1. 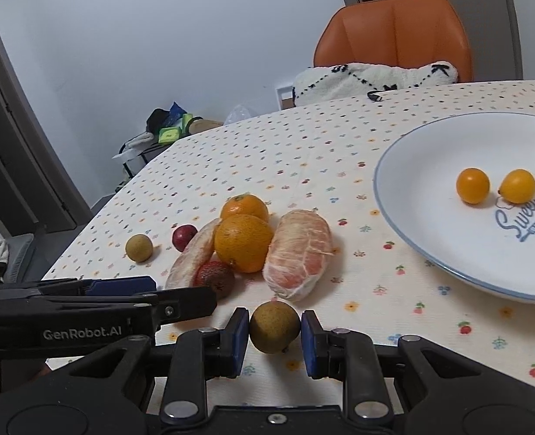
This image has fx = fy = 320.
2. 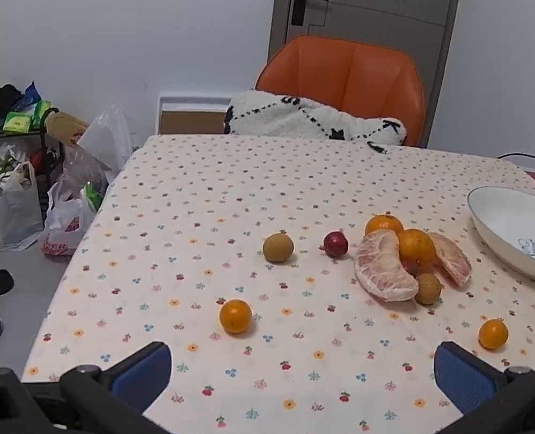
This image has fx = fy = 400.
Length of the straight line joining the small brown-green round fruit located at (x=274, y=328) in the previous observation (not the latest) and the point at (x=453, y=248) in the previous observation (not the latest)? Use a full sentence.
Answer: The estimated distance from the point at (x=453, y=248) in the previous observation (not the latest) to the small brown-green round fruit located at (x=274, y=328) in the previous observation (not the latest) is 0.12 metres.
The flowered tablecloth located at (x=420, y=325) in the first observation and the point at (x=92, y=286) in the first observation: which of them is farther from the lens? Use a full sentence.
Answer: As for the flowered tablecloth located at (x=420, y=325) in the first observation and the point at (x=92, y=286) in the first observation, the farther away is the point at (x=92, y=286) in the first observation.
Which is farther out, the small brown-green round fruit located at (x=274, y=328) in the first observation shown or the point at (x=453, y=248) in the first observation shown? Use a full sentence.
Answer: Of the small brown-green round fruit located at (x=274, y=328) in the first observation shown and the point at (x=453, y=248) in the first observation shown, the camera is farther from the point at (x=453, y=248) in the first observation shown.
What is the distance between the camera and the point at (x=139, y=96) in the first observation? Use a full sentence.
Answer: As far as I can tell, the point at (x=139, y=96) in the first observation is 1.98 metres from the camera.
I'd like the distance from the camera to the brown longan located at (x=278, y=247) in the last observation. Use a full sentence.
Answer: The z-distance from the camera to the brown longan located at (x=278, y=247) in the last observation is 0.36 metres.
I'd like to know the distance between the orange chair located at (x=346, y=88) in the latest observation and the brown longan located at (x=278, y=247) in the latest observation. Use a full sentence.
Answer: The straight-line distance between the orange chair located at (x=346, y=88) in the latest observation and the brown longan located at (x=278, y=247) in the latest observation is 0.89 metres.
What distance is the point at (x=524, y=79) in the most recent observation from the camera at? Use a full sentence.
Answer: The point at (x=524, y=79) in the most recent observation lies at roughly 1.23 metres from the camera.
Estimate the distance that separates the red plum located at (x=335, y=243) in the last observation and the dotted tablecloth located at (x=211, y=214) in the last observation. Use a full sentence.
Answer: The straight-line distance between the red plum located at (x=335, y=243) in the last observation and the dotted tablecloth located at (x=211, y=214) in the last observation is 0.14 metres.
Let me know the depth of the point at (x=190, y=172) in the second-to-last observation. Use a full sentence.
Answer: The point at (x=190, y=172) in the second-to-last observation is at a depth of 0.45 metres.
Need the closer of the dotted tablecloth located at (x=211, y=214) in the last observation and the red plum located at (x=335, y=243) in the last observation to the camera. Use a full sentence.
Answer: Measured from the camera, the closer of the dotted tablecloth located at (x=211, y=214) in the last observation and the red plum located at (x=335, y=243) in the last observation is the red plum.
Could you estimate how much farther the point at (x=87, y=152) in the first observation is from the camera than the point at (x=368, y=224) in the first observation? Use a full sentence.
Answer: With the point at (x=368, y=224) in the first observation set to zero depth, the point at (x=87, y=152) in the first observation sits at 2.16 metres.
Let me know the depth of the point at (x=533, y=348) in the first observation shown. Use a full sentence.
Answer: Seen from the camera, the point at (x=533, y=348) in the first observation shown lies at a depth of 0.11 metres.
